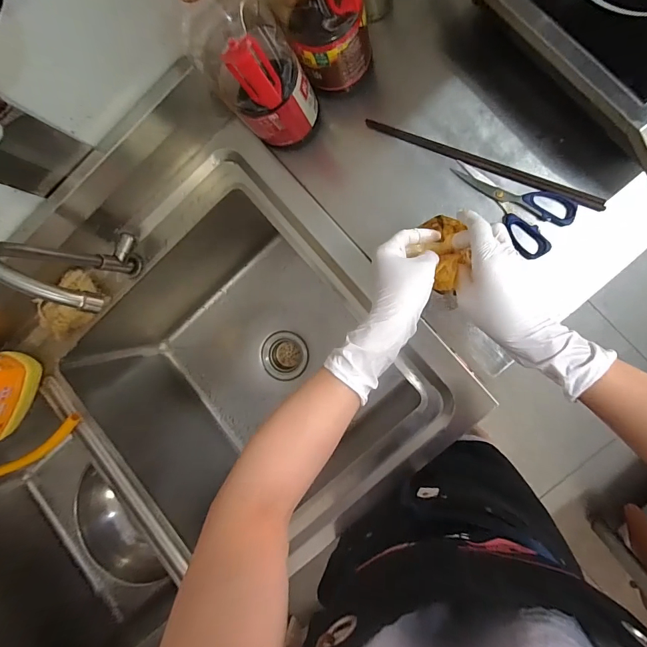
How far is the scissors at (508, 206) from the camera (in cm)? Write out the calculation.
Edge pixels: (451, 171), (577, 214)
True size across the line of sight: about 19.8 cm
Size in the image = sqrt((577 - 451)^2 + (214 - 171)^2) = 133 px
Focal length: about 380 px
Distance = focal length * true size / size in the image = 380 * 19.8 / 133 = 56.6 cm
